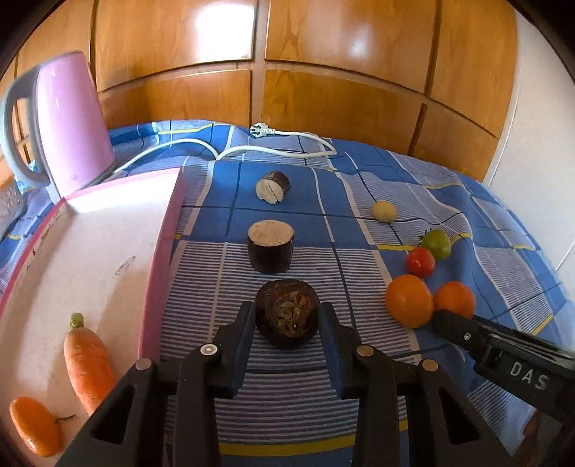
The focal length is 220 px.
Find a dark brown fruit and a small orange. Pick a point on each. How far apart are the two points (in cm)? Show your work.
Dark brown fruit: at (286, 304), depth ≈ 11.8 cm
Small orange: at (408, 295), depth ≈ 12.8 cm
Difference in the image plane ≈ 8.1 cm
Depth difference = 12.8 - 11.8 = 1.0 cm
Distance = √(difference in the image plane² + depth difference²) = √(8.1² + 1.0²) = 8.2 cm
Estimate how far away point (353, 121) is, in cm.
40.4
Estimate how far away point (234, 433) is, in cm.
8.0
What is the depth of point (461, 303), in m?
0.119
